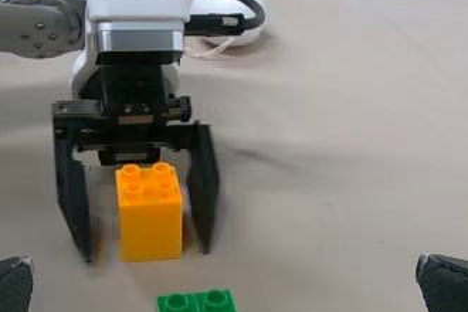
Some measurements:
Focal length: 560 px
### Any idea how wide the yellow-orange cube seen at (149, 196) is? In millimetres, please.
around 30 millimetres

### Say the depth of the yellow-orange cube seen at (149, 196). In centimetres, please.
around 27.4 centimetres

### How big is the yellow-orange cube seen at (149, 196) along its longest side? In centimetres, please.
around 4.7 centimetres

